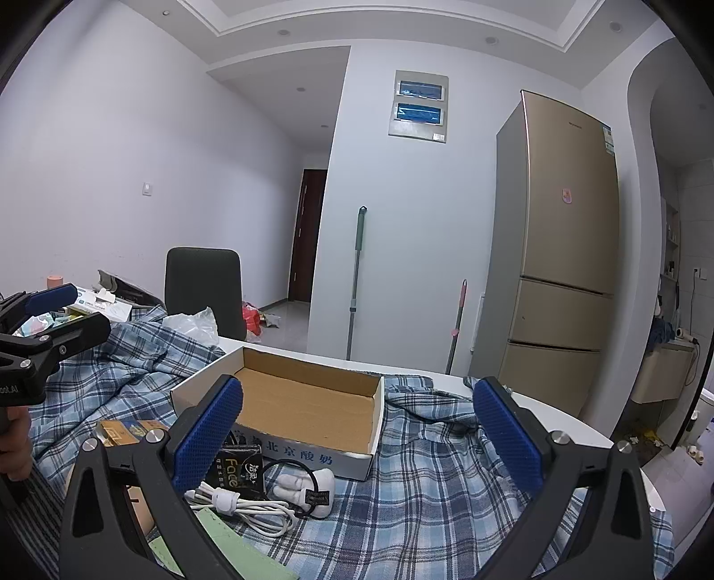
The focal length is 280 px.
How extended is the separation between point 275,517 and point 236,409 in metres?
0.162

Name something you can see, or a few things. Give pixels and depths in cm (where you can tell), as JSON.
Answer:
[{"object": "white charger", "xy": [307, 483], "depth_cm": 19.5}, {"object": "coiled white cable", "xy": [241, 506]}, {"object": "black pouch", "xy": [238, 467], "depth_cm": 18.6}, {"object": "green sheet", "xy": [236, 553]}]

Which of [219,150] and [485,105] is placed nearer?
[485,105]

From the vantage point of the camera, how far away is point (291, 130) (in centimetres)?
312.3

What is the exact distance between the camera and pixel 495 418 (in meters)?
0.085

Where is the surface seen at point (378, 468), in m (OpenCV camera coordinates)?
(0.025, 0.185, 0.257)

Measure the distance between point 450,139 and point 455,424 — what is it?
149.6 centimetres

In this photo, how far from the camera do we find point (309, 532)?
0.537ft

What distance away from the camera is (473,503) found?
7.78 inches

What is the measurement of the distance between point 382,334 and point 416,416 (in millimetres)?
1143

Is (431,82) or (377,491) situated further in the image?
(431,82)

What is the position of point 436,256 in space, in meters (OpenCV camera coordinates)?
(0.432, -0.224, 1.412)

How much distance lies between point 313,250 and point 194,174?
2503 millimetres

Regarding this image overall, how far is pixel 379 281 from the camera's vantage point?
1.481 meters

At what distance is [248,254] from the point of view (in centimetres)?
306.6

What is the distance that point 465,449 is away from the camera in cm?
29.5

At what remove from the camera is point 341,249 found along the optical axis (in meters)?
1.495

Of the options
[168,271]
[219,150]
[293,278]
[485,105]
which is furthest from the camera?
[293,278]
